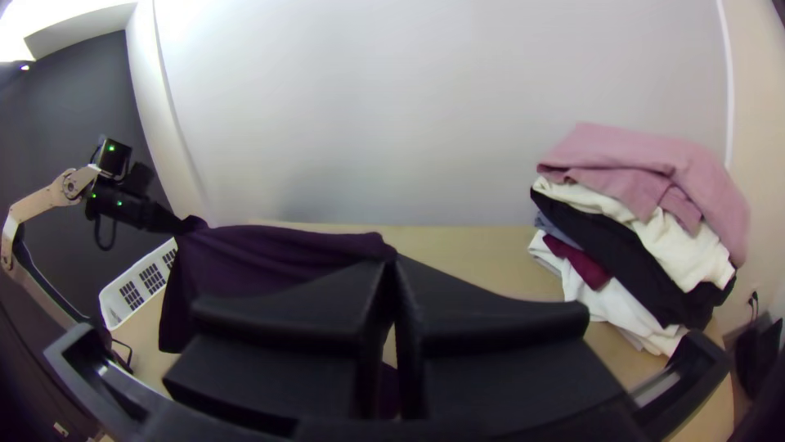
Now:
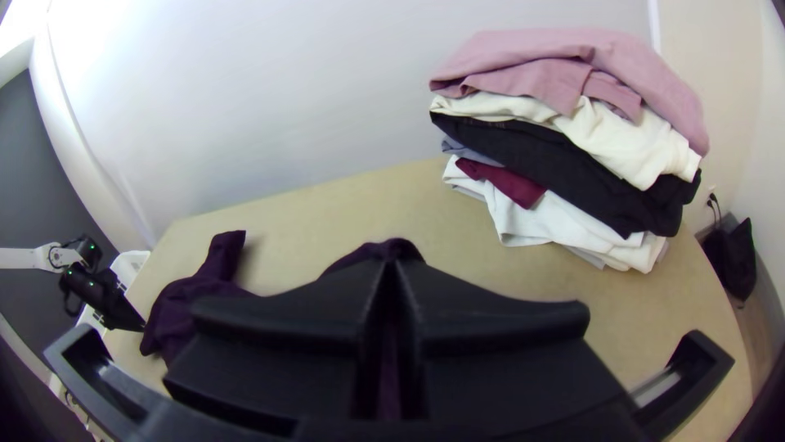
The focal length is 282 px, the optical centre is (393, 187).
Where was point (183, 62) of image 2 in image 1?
[298, 80]
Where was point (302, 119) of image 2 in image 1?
[407, 163]
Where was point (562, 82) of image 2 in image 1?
[645, 192]
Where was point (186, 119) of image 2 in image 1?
[290, 132]
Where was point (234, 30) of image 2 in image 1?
[355, 64]
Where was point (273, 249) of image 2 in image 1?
hidden
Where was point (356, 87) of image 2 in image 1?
[463, 145]
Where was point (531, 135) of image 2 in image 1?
[611, 230]
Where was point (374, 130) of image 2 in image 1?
[470, 188]
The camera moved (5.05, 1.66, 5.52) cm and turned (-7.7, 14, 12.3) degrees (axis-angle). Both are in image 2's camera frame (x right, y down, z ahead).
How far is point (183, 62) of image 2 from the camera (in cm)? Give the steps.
In image 1: (298, 80)
Lens distortion: too large to triangulate
Depth ~ 50.2 cm
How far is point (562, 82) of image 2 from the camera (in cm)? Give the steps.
In image 1: (645, 192)
Lens distortion: too large to triangulate
Depth ~ 20.1 cm
